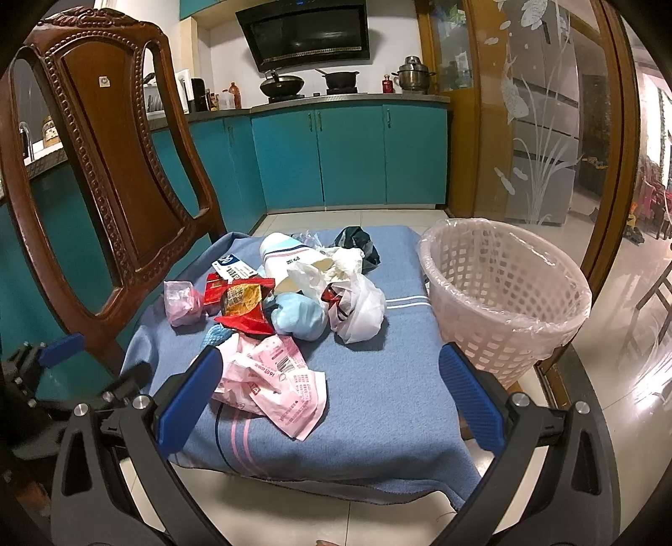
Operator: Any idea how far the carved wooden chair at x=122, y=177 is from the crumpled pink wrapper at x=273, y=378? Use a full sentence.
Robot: The crumpled pink wrapper at x=273, y=378 lies at a distance from the carved wooden chair at x=122, y=177 of about 35.9 cm.
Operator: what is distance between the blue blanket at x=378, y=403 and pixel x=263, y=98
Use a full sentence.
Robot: In the real scene, the blue blanket at x=378, y=403 and pixel x=263, y=98 are separated by 224.0 cm, point to point.
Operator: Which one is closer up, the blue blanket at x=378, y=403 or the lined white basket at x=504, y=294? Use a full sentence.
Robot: Between the blue blanket at x=378, y=403 and the lined white basket at x=504, y=294, the one more in the foreground is the blue blanket.
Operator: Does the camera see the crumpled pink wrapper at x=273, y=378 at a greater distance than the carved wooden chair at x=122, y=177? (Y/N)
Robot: N.
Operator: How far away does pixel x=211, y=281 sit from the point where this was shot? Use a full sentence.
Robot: From the look of it, pixel x=211, y=281 is 39.8 cm from the camera.
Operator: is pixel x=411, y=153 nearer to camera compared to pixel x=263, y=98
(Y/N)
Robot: Y.
